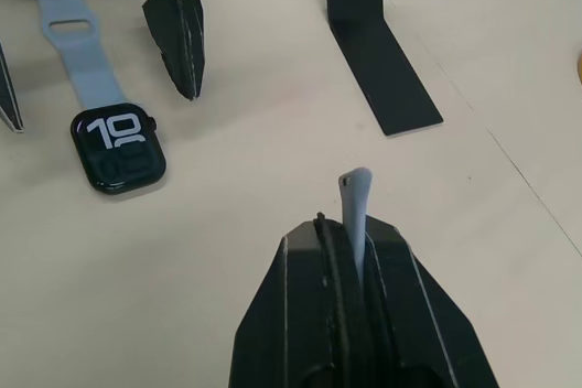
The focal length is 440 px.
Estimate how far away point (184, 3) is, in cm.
20.8
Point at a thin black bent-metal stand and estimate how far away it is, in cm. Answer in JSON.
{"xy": [398, 98], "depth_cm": 30.1}
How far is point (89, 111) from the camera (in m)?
0.199
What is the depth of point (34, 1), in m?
0.218
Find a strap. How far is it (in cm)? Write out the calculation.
Pixel: (71, 25)
Endpoints: (54, 46), (99, 31)
Size in the image = sqrt((99 - 54)**2 + (46 - 31)**2) = 47 px
Real size ~ 2.4 cm
Depth = focal length * real size / size in the image = 440 * 2.4 / 47 = 22.5 cm
